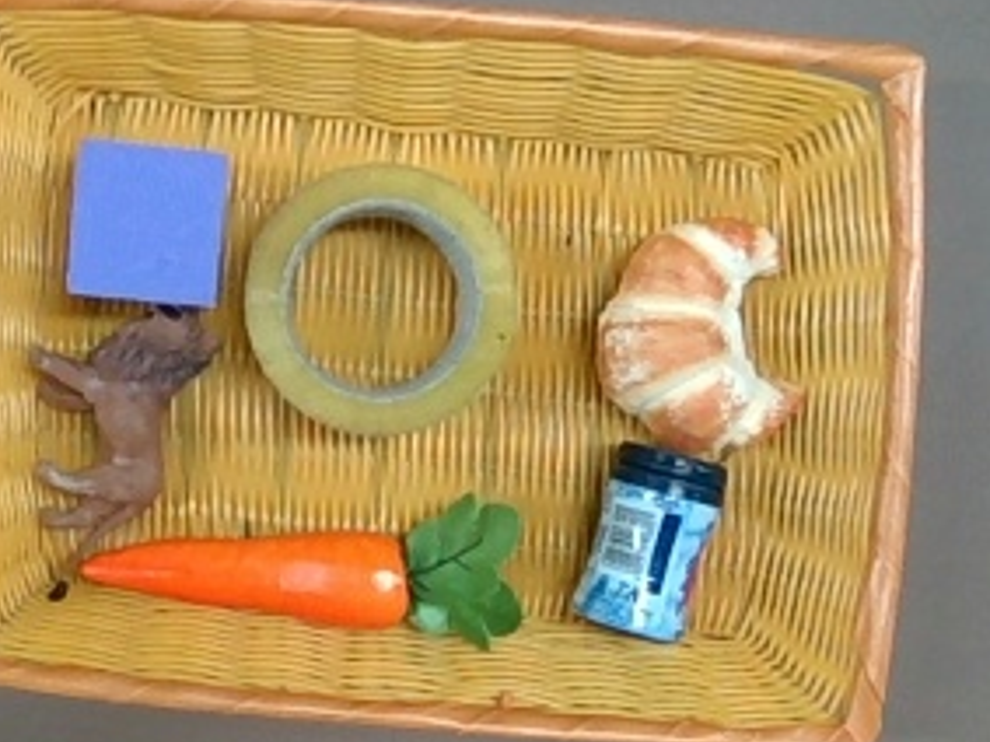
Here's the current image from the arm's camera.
Query: The croissant at pixel (687, 341) is how far from the camera?
Result: 22 inches
Query: Estimate depth: the purple cube at pixel (148, 225).
Result: 21 inches
Query: Planning a pinch grasp on the purple cube at pixel (148, 225): how wide is it?
Result: 2 inches
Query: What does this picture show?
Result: A woven basket holds a blue-purple block, a roll of tape, a toy lion, a carrot, a croissant and a small blue container with a dark lid.
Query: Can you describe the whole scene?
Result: Seen from above, a yellowish wicker basket with an orange-brown rim sits on a grey surface. On the left are a blue-purple block and a brown toy lion, with an orange carrot with green leaves below and a roll of tape near the middle. On the right, a croissant lies above a small blue container with a dark lid.
